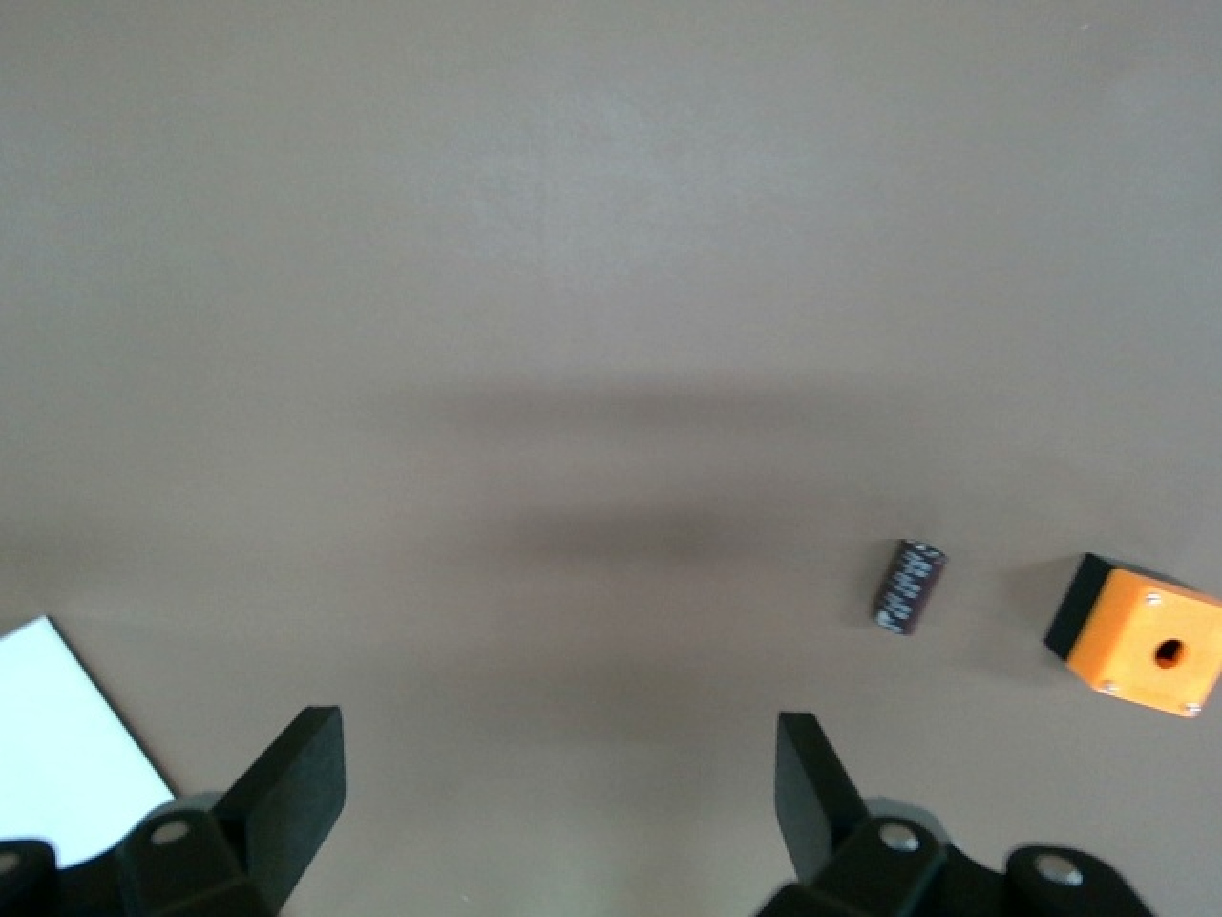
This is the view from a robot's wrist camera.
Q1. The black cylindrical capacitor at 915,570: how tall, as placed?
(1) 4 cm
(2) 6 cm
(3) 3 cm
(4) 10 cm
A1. (3) 3 cm

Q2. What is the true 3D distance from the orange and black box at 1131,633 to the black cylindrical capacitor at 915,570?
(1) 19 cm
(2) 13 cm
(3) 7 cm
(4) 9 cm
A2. (2) 13 cm

